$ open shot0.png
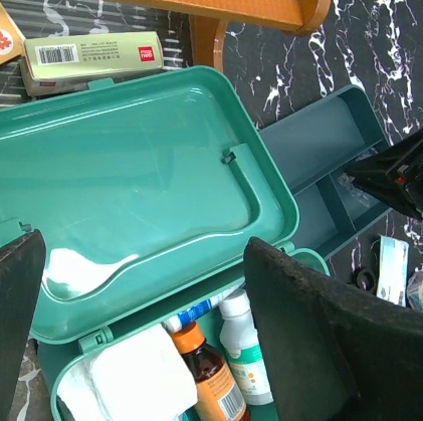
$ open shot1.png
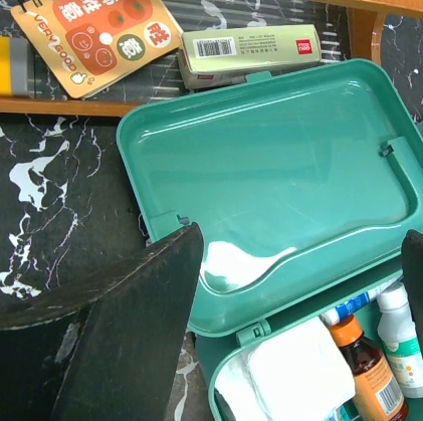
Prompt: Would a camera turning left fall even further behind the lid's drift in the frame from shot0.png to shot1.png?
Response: yes

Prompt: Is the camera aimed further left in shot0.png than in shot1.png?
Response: no

